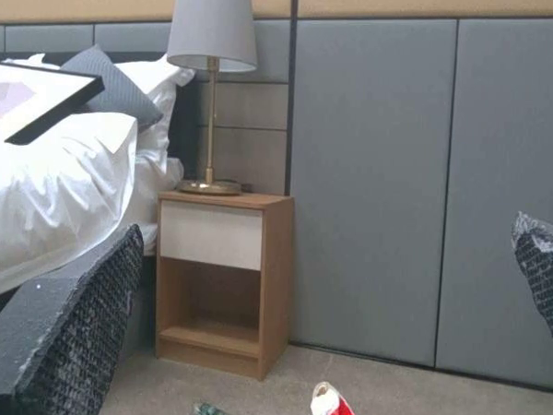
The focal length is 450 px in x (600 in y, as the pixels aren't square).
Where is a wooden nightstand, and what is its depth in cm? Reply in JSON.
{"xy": [223, 246], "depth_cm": 134.2}
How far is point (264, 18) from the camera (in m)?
1.620
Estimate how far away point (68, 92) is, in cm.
119.7
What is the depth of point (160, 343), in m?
1.467
